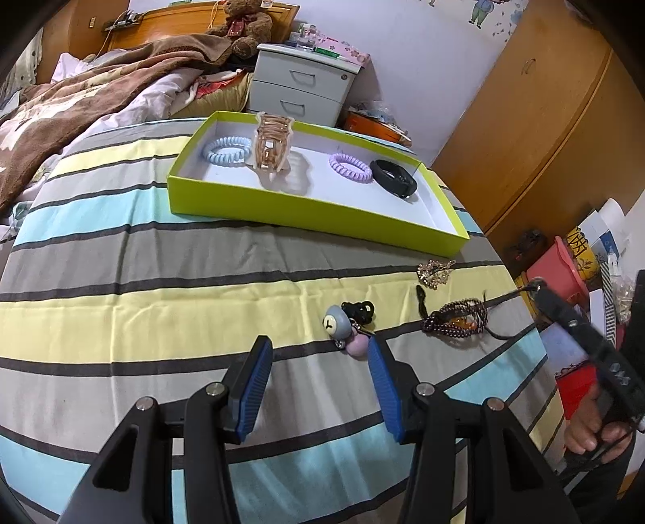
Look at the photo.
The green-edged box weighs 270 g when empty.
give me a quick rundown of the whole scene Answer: A bedroom with a table covered by a striped cloth, holding a shallow green-edged box with hair accessories in it and a few more accessories lying loose in front. Black grippers with blue tips reach in from the bottom, and a hand is visible at the right. Behind the table are a bed with a teddy bear, a grey nightstand and wooden cupboards.
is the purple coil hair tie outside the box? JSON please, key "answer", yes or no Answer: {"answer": "no"}
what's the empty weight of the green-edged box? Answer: The green-edged box weighs 270 g when empty.
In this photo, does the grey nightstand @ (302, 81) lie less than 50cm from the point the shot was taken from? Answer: No.
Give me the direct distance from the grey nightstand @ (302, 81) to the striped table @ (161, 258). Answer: 94.2cm.
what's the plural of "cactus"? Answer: Cacti or cactuses
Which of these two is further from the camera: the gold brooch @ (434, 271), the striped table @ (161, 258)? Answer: The gold brooch.
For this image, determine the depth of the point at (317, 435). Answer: 11.5cm.
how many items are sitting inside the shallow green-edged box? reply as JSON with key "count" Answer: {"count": 4}
